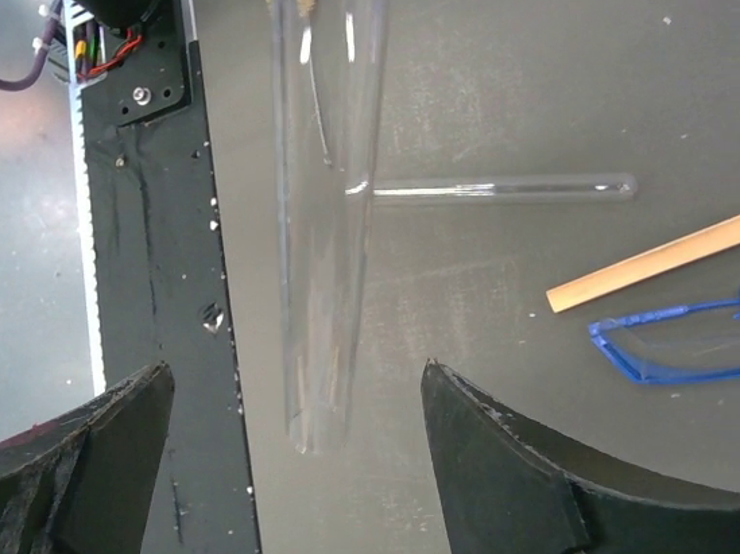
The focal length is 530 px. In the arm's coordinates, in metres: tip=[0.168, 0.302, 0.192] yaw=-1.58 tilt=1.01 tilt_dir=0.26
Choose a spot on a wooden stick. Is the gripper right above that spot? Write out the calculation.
Wooden stick: at (721, 236)
Spot straight below the gripper: (415, 363)
Error right in the picture ≈ 0.150 m
Error up in the picture ≈ 0.062 m
Picture right, in the arm's axes = (cos(yaw), sin(yaw)) = (cos(-1.58), sin(-1.58)) = (-0.009, -1.000)
Picture up, in the arm's axes = (-sin(yaw), cos(yaw)) = (1.000, -0.009)
Move = error right · picture right + error up · picture up = 0.150 · (-0.009, -1.000) + 0.062 · (1.000, -0.009) = (0.061, -0.151) m
Goal = tip + move = (0.168, 0.302) + (0.061, -0.151) = (0.229, 0.151) m
Length of the move = √(0.061² + (-0.151)²) = 0.163 m
Lined up (within 0.02 m)? 0.163 ≥ 0.02, so no
